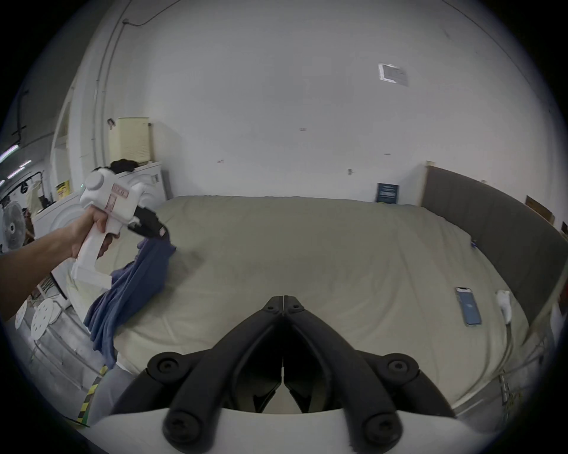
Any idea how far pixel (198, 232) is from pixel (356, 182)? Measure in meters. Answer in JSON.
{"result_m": 1.055}
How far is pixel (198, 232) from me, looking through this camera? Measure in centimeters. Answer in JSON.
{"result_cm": 67.0}
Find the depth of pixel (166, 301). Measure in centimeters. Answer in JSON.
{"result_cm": 34.2}
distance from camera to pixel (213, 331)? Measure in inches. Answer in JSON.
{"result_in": 11.4}
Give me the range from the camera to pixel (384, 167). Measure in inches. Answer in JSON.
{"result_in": 40.1}
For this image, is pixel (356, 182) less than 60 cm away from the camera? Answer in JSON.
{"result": false}
